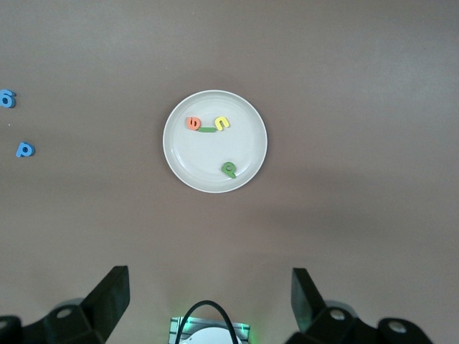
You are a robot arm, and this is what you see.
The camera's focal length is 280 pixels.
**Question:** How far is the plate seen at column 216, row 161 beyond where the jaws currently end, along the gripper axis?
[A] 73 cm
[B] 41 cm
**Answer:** B

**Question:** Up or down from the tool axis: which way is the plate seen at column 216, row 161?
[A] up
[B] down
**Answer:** A

